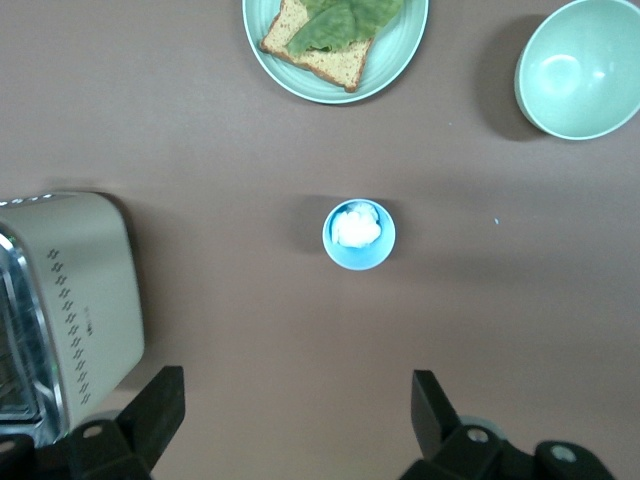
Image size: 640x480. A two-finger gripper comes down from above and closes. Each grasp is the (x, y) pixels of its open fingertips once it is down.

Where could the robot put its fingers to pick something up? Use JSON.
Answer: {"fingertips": [[321, 232], [392, 218]]}

